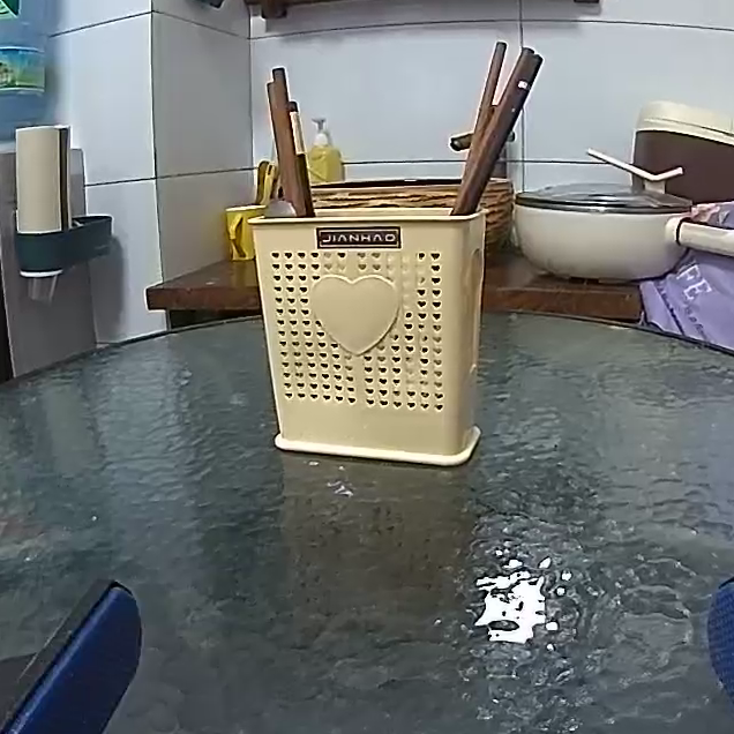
The width across the cream perforated utensil holder works out to 13.4 centimetres.
Between the white pan and the cream perforated utensil holder, the greater distance from the camera belongs to the white pan.
The straight-line distance between the wicker basket at (419,191) and the white pan at (598,232) is 27.1 centimetres.
